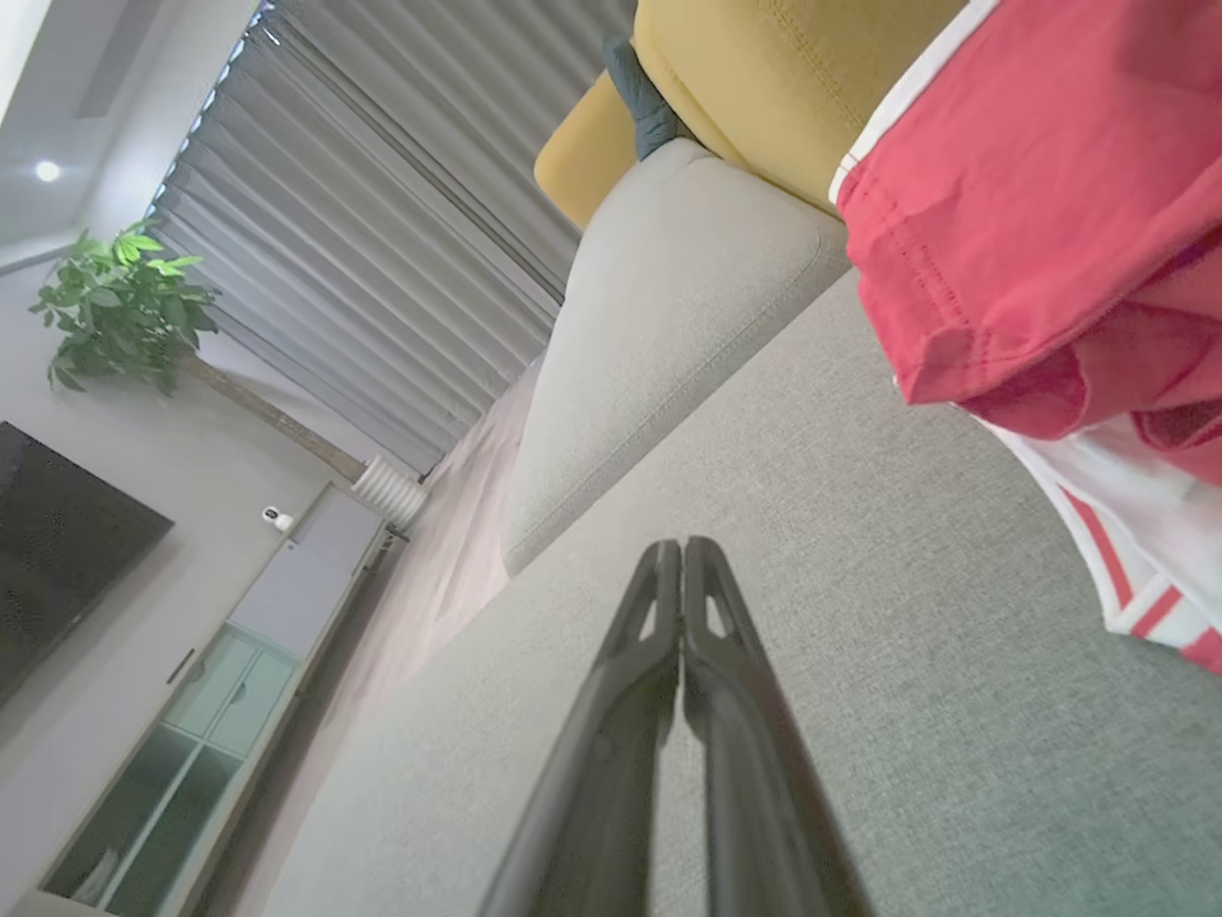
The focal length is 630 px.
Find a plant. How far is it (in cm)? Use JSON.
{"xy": [121, 307], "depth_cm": 285.0}
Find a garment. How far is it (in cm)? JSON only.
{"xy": [1198, 293], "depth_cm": 12.6}
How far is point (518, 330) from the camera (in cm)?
390.3
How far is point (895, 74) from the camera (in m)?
0.460
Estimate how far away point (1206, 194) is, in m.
0.116
